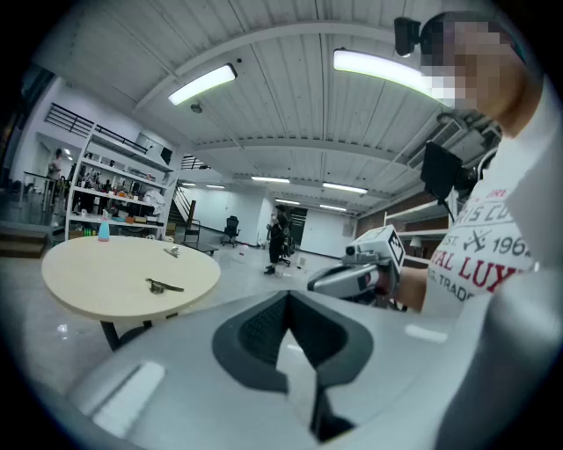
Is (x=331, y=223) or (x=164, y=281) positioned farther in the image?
(x=331, y=223)

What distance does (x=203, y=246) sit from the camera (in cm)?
318.9

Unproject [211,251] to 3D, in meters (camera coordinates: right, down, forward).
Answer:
(-1.844, 0.697, 3.151)

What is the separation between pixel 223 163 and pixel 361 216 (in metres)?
5.356

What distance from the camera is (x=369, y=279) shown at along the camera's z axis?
18.1cm

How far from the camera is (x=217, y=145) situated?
2.760 metres

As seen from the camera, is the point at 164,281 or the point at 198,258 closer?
the point at 164,281

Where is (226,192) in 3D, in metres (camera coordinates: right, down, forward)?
(-2.259, -1.320, 4.989)

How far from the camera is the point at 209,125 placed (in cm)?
214.0

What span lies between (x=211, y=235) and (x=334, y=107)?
4.850 metres

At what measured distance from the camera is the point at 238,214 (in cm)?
494.9

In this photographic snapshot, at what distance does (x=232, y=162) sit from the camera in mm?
3669

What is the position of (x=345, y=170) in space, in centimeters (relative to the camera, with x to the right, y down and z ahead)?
(159.8, -139.1, 309.0)

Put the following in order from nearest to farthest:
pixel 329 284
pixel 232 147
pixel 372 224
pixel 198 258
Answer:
1. pixel 329 284
2. pixel 198 258
3. pixel 232 147
4. pixel 372 224

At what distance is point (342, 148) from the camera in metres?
2.079

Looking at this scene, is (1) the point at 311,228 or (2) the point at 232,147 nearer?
(2) the point at 232,147

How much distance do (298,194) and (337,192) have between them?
1.509 metres

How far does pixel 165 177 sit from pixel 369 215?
6555 mm

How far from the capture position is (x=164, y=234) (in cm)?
219.7

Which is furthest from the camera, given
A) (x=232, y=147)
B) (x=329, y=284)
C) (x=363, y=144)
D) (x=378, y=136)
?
(x=232, y=147)

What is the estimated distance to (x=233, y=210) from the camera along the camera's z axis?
4.969 m

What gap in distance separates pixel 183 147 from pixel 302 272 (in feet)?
14.634

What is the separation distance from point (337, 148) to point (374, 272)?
2.551 metres
